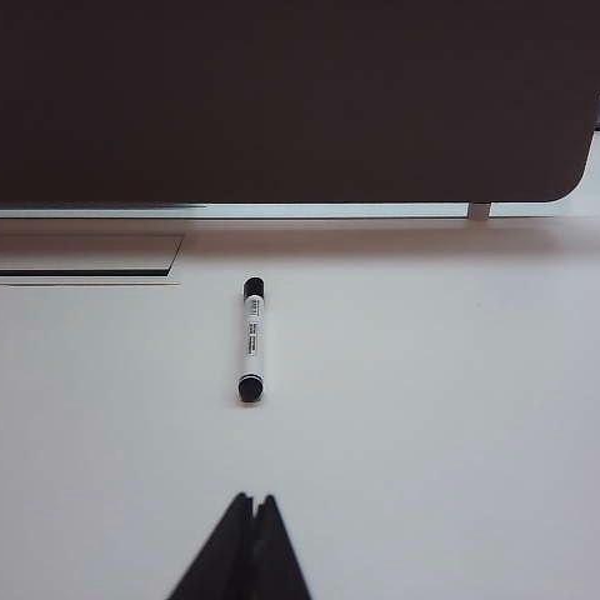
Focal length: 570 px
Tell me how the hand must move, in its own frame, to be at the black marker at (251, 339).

left by 3.7 cm; down by 14.5 cm; forward by 25.4 cm

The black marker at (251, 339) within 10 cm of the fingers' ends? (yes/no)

no

